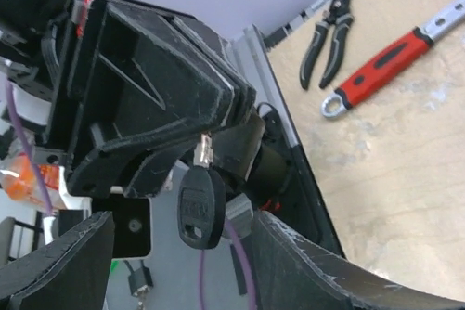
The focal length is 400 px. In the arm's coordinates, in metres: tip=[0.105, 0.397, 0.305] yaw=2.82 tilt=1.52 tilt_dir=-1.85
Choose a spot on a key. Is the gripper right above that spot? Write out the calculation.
Key: pixel (199, 208)
Spot straight below the gripper: (181, 222)
Offset right in the picture ≈ 0.012 m
Offset up in the picture ≈ 0.000 m
Picture right, in the arm's axes = (cos(yaw), sin(yaw)) = (cos(2.82), sin(2.82)) = (-0.949, 0.316)
Picture up, in the arm's axes = (-sin(yaw), cos(yaw)) = (-0.316, -0.949)
Move = offset right × picture right + offset up × picture up = 0.012 × (-0.949, 0.316) + 0.000 × (-0.316, -0.949) = (-0.011, 0.004) m
Goal = tip + move = (0.105, 0.397) + (-0.011, 0.004) = (0.094, 0.401) m
Length of the move = √((-0.011)² + 0.004²) = 0.012 m
Lined up (within 0.02 m)? 0.012 < 0.02, so yes
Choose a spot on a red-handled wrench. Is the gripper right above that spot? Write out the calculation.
Red-handled wrench: pixel (425, 36)
Spot straight below the gripper: (181, 222)
Offset right in the picture ≈ 0.097 m
Offset up in the picture ≈ 0.285 m
Picture right, in the arm's axes = (cos(yaw), sin(yaw)) = (cos(2.82), sin(2.82)) = (-0.949, 0.316)
Picture up, in the arm's axes = (-sin(yaw), cos(yaw)) = (-0.316, -0.949)
Move = offset right × picture right + offset up × picture up = 0.097 × (-0.949, 0.316) + 0.285 × (-0.316, -0.949) = (-0.182, -0.240) m
Goal = tip + move = (0.105, 0.397) + (-0.182, -0.240) = (-0.077, 0.157) m
Length of the move = √((-0.182)² + (-0.240)²) = 0.301 m
Lined up (within 0.02 m)? 0.301 ≥ 0.02, so no
